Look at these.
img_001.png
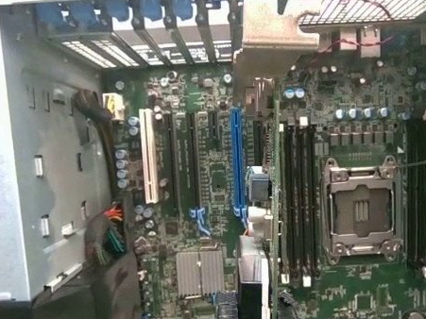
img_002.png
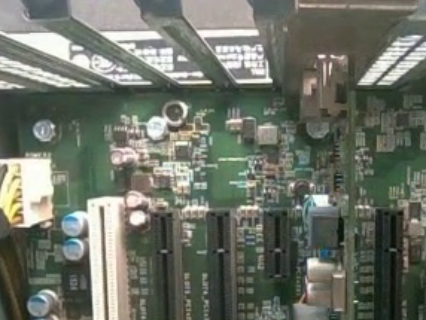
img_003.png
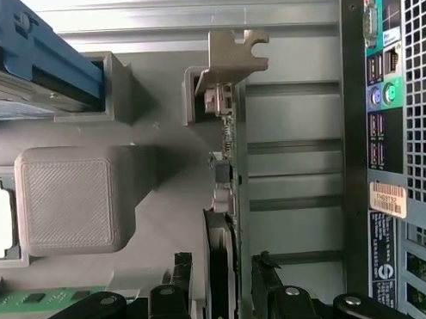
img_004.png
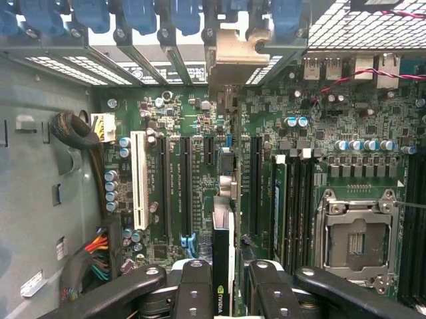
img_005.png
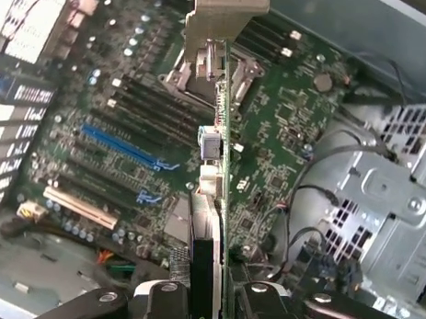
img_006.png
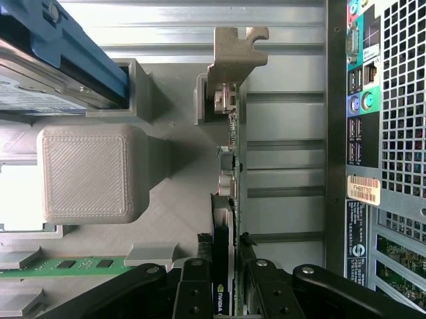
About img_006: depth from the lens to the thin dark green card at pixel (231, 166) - 144 millimeters
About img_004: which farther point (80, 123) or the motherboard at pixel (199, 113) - the motherboard at pixel (199, 113)
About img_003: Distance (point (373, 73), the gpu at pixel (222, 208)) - 131 millimeters
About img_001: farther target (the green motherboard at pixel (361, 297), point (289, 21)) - the green motherboard at pixel (361, 297)
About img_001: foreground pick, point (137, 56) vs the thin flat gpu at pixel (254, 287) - the thin flat gpu at pixel (254, 287)
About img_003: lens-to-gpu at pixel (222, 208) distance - 162 millimeters
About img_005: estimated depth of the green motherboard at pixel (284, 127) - 413 millimeters
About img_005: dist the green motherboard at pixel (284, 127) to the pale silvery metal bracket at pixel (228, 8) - 312 millimeters
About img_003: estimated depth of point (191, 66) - 227 millimeters
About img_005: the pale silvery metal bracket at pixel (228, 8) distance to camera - 111 millimeters
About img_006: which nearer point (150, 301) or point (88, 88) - point (150, 301)
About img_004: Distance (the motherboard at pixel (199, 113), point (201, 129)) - 14 millimeters
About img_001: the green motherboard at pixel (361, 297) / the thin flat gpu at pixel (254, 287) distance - 276 millimeters
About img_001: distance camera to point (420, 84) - 332 millimeters
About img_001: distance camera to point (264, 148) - 345 millimeters
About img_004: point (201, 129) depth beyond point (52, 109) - 58 millimeters
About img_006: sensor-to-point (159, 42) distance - 214 millimeters
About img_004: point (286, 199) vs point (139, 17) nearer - point (139, 17)
